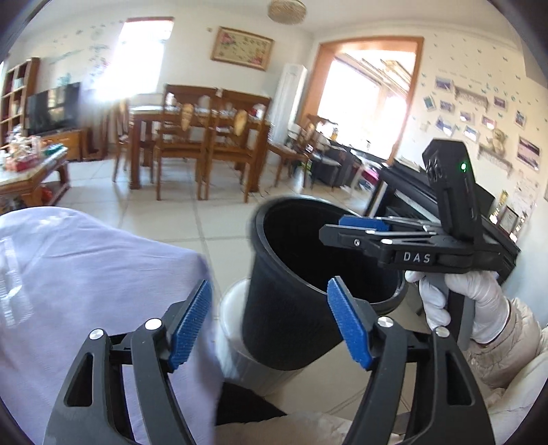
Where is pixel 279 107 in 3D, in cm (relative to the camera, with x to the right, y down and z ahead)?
(17.0, -202.2, 308.5)

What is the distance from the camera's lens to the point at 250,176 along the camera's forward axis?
6.471ft

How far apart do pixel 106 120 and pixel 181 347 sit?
3.433m

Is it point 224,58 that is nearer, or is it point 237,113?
point 237,113

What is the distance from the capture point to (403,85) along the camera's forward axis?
2.718 metres

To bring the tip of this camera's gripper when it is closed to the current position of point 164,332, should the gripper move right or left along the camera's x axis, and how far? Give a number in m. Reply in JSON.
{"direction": "left", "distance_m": 0.040}

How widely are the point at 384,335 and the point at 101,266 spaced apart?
0.759 ft

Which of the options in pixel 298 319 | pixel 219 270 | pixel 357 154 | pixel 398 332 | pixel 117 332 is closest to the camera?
pixel 398 332

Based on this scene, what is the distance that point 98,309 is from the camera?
0.125 meters

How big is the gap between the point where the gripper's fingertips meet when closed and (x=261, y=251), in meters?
0.125

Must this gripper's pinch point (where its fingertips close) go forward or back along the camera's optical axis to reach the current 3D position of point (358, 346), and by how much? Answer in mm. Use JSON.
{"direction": "back", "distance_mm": 61}

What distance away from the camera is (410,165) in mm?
1346

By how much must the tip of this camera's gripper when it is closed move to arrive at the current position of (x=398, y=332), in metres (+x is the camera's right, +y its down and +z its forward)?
(0.050, 0.005, -0.067)

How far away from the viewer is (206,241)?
1.372 m

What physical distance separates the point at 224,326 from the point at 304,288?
0.273 meters

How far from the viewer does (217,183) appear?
2226 mm

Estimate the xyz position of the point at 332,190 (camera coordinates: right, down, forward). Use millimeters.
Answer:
(952, -596, 3047)

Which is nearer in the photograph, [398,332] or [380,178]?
[398,332]

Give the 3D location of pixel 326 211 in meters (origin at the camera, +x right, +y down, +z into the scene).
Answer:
(0.122, -0.040, 0.434)

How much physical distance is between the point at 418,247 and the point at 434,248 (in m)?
0.013

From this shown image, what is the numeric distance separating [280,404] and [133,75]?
13.262ft

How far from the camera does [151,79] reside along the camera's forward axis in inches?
90.07

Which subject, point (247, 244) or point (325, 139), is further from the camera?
point (325, 139)

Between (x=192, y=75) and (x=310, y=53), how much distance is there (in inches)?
83.74

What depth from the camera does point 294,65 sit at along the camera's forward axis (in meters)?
2.654

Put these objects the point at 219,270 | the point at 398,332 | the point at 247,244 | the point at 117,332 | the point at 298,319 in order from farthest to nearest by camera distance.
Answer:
the point at 247,244
the point at 219,270
the point at 298,319
the point at 117,332
the point at 398,332

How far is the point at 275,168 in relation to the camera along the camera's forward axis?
3.138 metres
